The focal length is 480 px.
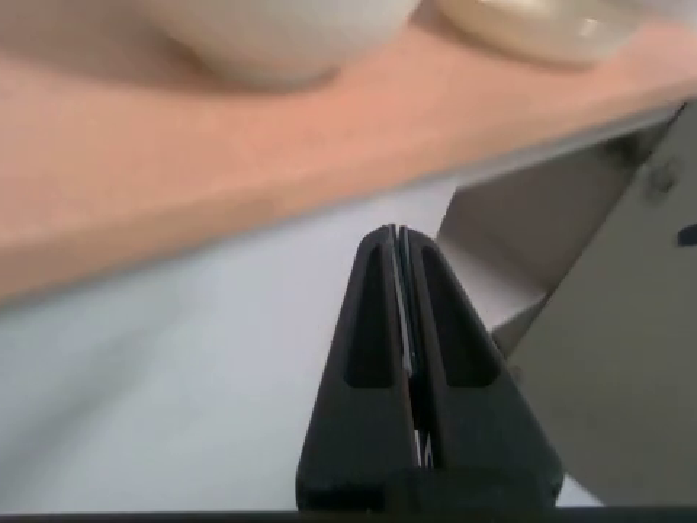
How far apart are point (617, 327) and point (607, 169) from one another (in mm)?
243

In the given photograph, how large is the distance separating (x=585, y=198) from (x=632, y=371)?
0.919ft

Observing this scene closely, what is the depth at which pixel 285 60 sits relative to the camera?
214mm

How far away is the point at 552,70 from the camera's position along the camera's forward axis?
35.9 centimetres

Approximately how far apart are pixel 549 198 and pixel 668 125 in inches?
7.12

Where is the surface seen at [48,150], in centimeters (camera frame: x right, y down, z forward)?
(-10.8, -4.0, 17.3)

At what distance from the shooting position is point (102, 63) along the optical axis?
0.21 metres

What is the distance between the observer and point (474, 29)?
355 mm

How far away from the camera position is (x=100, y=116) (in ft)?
0.63

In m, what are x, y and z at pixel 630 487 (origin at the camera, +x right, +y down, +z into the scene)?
(0.487, 0.389, 0.785)

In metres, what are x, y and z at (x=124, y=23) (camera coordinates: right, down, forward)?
(-0.111, -0.118, 0.238)

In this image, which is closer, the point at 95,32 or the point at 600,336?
the point at 95,32

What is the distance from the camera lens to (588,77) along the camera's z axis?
36.8 cm

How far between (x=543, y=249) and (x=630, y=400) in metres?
0.28

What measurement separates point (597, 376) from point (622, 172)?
13.32 inches

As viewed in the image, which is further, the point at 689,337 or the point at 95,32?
the point at 689,337

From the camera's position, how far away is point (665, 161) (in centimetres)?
58.2

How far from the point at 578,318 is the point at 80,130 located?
743mm

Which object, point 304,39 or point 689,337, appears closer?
point 304,39

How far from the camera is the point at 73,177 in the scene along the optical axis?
0.17 m

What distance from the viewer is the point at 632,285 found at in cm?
66.4
